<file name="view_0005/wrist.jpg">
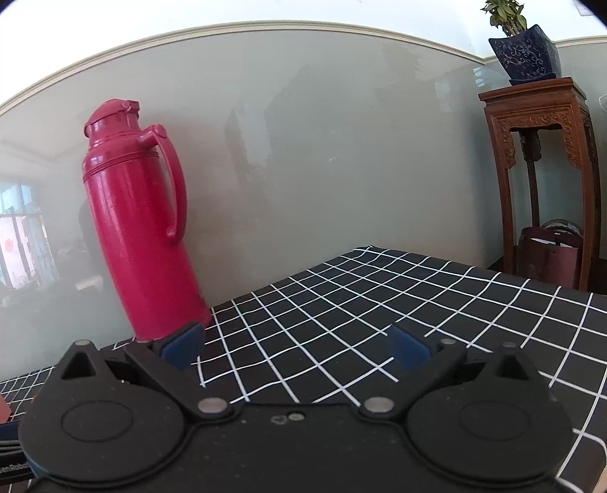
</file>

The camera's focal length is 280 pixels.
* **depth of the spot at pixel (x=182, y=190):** 35 cm.
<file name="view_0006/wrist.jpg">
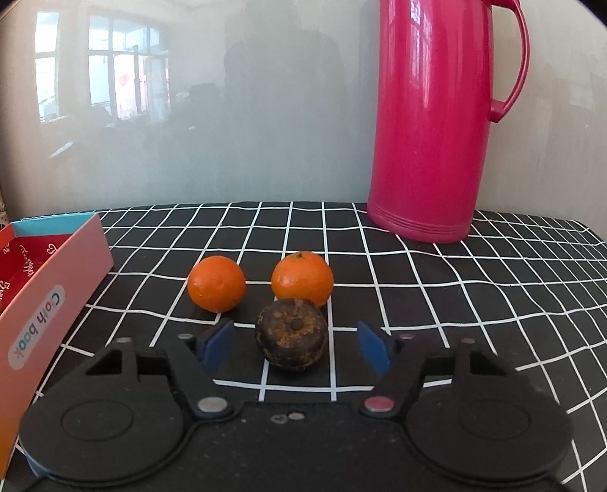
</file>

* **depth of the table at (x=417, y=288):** 21 cm.
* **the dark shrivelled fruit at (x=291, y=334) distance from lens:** 15 cm.
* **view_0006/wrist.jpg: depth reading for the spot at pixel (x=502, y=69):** 26 cm.
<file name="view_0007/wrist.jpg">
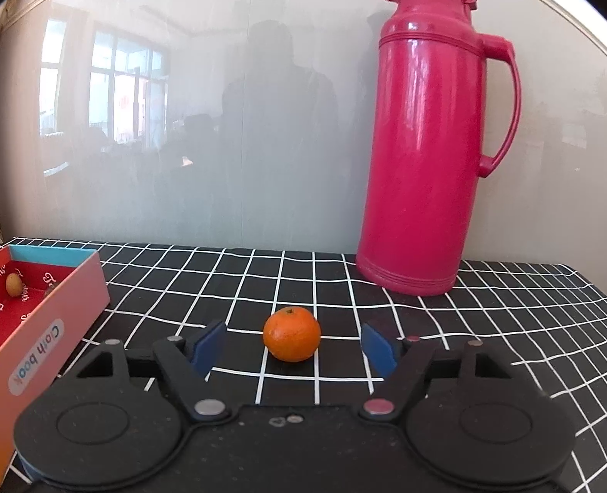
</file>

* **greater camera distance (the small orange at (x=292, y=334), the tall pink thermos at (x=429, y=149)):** The tall pink thermos.
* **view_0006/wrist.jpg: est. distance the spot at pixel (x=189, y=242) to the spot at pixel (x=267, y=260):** 9 cm.
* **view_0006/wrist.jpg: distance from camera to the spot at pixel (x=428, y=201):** 26 cm.
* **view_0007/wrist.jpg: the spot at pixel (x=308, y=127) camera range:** 35 cm.
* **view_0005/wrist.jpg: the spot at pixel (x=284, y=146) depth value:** 52 cm.
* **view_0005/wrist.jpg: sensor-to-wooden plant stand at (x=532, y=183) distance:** 71 cm.
